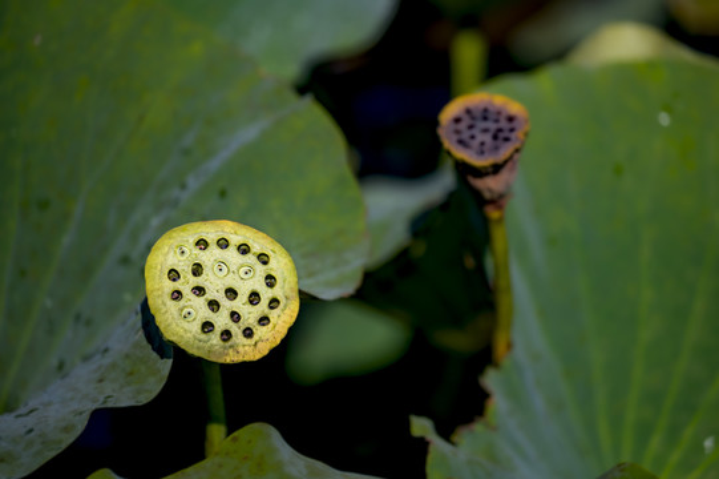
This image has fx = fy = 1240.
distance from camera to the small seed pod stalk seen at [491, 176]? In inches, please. About 36.5 inches
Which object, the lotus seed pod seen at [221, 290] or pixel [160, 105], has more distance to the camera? Pixel [160, 105]
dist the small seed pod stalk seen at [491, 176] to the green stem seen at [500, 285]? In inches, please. About 4.4 inches
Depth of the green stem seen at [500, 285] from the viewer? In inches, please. About 39.3 inches
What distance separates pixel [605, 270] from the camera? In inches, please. About 41.0 inches
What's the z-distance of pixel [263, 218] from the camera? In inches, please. About 39.0 inches
